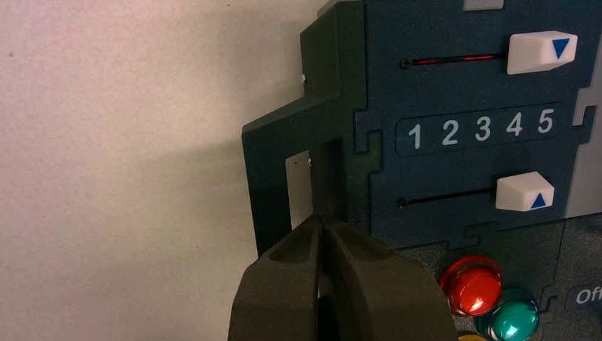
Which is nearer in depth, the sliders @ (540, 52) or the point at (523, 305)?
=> the sliders @ (540, 52)
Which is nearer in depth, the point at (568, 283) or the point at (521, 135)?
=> the point at (521, 135)
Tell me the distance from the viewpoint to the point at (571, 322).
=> ~19.0 centimeters
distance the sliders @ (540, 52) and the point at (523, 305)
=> ~13.0 centimeters
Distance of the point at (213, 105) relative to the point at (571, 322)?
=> ~26.5 centimeters
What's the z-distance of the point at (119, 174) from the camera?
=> ~20.2 centimeters
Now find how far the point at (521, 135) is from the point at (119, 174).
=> ~23.5 centimeters
